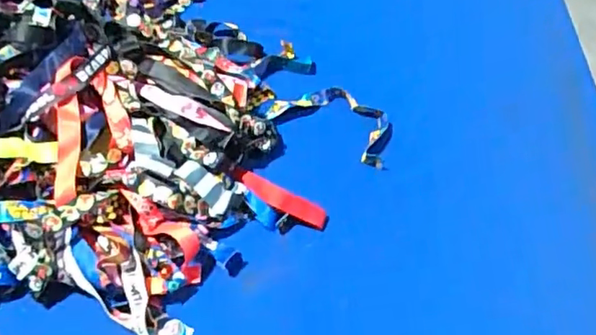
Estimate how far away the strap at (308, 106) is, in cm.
67.1
